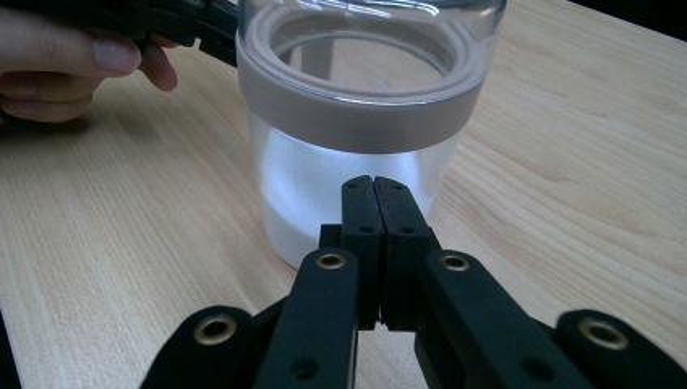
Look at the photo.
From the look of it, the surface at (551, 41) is 356 millimeters from the camera.
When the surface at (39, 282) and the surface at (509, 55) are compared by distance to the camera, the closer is the surface at (39, 282).
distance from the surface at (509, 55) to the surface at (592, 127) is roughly 108 millimeters
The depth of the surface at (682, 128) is 265 millimeters.
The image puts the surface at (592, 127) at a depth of 256 millimeters.
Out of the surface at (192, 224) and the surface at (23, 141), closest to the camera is the surface at (192, 224).
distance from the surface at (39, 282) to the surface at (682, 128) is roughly 411 millimeters
